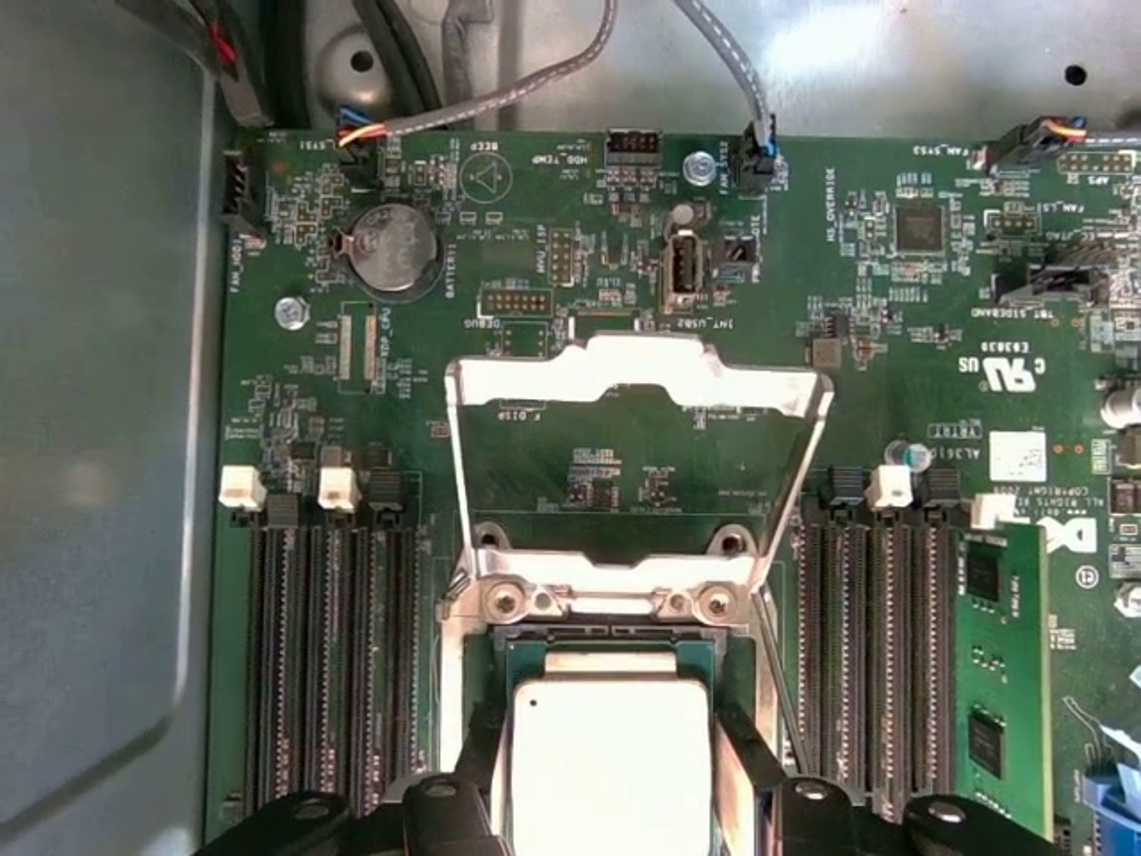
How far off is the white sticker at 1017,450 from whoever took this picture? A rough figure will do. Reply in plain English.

The estimated depth of the white sticker at 1017,450 from the camera is 6 inches.

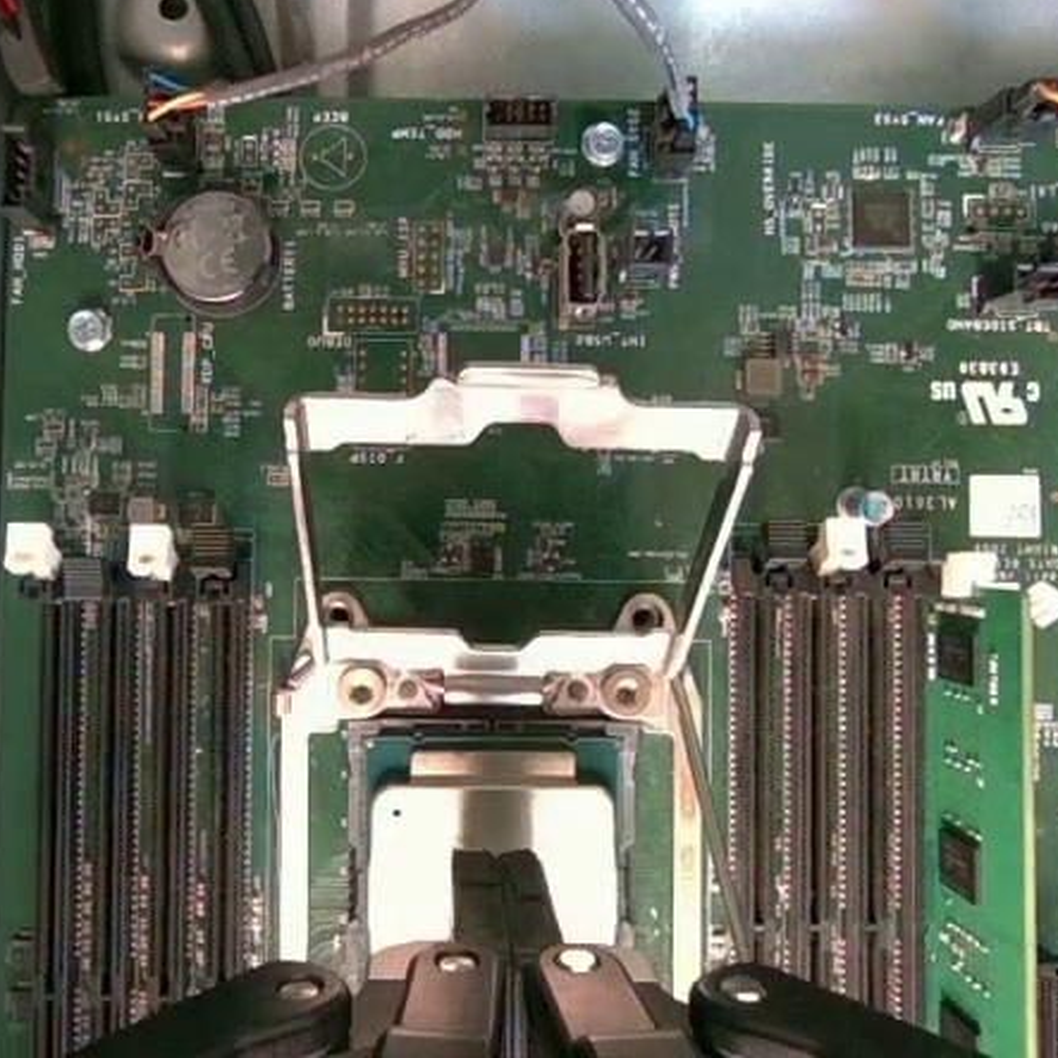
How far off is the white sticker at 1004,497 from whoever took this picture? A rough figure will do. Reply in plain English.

The estimated depth of the white sticker at 1004,497 from the camera is 7 inches.

